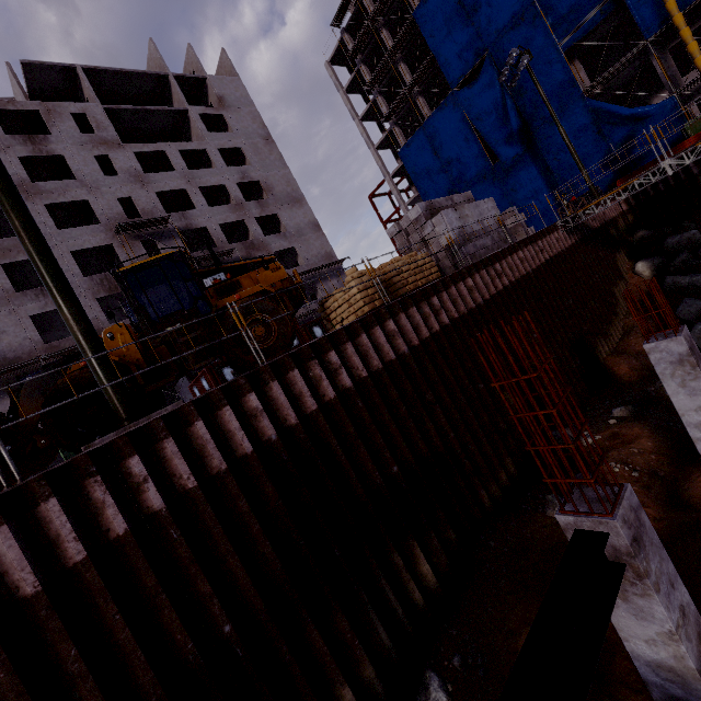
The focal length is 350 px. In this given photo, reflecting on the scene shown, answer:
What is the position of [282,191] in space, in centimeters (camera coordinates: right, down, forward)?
(-757, -1763, 3878)

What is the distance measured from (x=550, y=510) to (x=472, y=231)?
9845 millimetres

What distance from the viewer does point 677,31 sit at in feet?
77.4

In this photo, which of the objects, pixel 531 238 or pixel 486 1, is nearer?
pixel 531 238

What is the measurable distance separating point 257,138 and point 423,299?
1528 inches

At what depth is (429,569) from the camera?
7348 mm

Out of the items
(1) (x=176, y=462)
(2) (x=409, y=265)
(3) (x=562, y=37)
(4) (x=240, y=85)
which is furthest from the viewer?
(4) (x=240, y=85)

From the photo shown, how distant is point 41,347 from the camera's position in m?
23.7

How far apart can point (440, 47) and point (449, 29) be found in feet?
4.53

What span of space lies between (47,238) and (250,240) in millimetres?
15520

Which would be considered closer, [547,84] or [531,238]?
[531,238]

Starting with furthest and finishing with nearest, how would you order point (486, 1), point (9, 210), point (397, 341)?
point (486, 1)
point (397, 341)
point (9, 210)

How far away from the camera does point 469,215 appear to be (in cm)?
1362

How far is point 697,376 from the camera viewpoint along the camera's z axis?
257 inches

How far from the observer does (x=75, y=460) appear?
4.82 m

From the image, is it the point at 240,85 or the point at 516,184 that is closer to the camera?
the point at 516,184

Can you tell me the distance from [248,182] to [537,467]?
3786 cm

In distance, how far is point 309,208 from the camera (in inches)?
1585

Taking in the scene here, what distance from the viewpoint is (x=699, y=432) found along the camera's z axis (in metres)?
6.82

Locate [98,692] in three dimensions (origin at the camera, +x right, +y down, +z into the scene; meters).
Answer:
(-3.09, 4.19, 4.29)

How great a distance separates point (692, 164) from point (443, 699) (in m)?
28.3

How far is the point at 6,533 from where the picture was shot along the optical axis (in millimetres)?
4250

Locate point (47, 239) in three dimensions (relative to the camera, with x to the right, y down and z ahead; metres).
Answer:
(-22.20, -8.15, 25.69)
